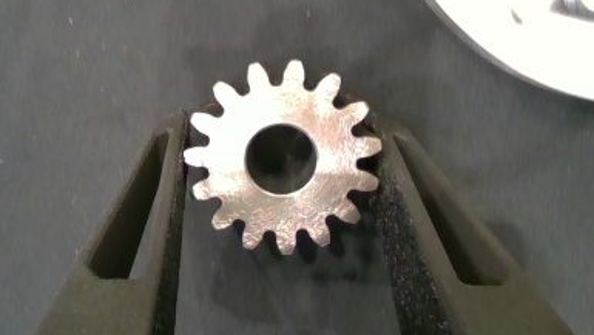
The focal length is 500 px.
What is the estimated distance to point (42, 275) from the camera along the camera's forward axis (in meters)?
0.137

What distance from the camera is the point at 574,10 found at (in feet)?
0.396

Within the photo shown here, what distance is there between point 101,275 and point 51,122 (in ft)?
0.224

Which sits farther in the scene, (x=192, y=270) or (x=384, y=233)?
(x=192, y=270)

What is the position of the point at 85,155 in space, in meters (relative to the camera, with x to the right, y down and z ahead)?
(-0.058, -0.003, 0.130)

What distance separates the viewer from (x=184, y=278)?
13.9cm

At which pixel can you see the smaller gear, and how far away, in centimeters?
(283, 161), 12.8 centimeters

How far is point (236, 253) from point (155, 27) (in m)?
0.064

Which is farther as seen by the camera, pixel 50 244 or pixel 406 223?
pixel 50 244

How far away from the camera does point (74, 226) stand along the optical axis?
5.29 inches

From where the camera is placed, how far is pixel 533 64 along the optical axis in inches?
4.91

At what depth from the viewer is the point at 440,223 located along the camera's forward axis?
0.322 ft

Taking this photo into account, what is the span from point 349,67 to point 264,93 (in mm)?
27

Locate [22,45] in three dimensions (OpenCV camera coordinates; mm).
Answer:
(-73, -32, 123)

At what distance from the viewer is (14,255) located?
5.33 inches

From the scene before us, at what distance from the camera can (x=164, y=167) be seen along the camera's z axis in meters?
0.102

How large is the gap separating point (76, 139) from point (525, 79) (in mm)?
116
